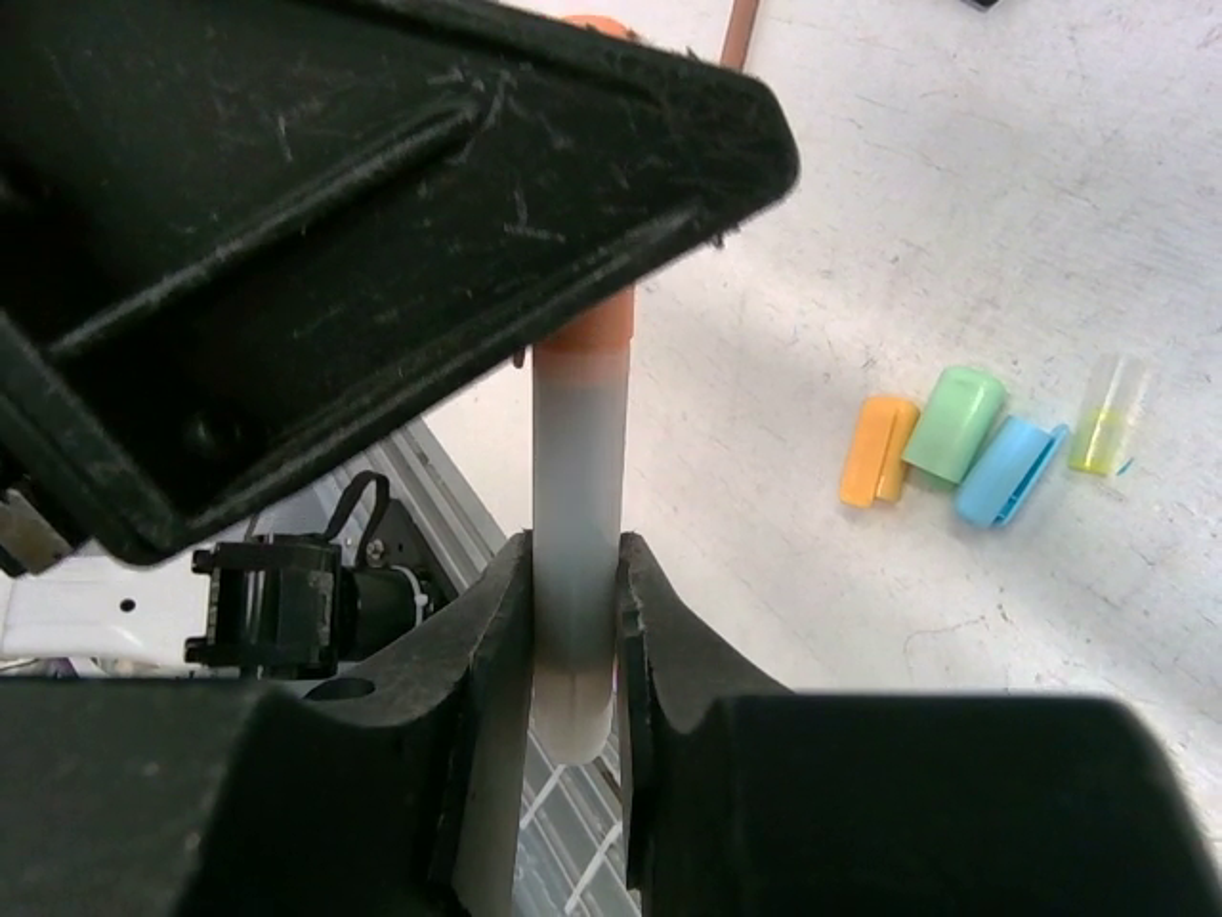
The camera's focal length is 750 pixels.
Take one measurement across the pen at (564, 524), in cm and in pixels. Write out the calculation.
Actual span ≈ 1.4 cm
Endpoints: (533, 523), (619, 528)
Span in pixels = sqrt((619 - 533)^2 + (528 - 523)^2) = 86 px
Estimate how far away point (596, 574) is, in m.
0.119
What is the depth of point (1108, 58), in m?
0.267
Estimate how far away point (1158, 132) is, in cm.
25.2
